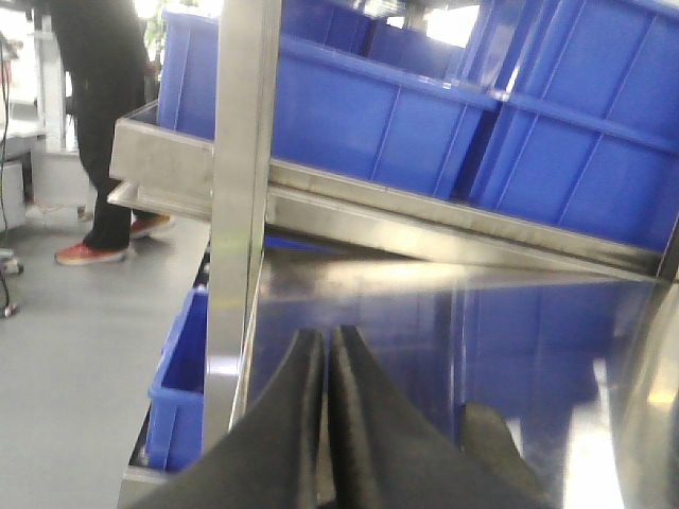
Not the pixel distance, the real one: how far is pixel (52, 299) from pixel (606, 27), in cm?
roughly 183.4 centimetres
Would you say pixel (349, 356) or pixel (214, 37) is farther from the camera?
Pixel (214, 37), it's more distant.
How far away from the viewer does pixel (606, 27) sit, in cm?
Estimated at 68.2 centimetres.
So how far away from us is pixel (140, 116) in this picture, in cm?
It's about 71.5 centimetres away.
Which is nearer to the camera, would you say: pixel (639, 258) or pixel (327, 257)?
Pixel (327, 257).
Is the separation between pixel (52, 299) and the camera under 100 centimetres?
Nope
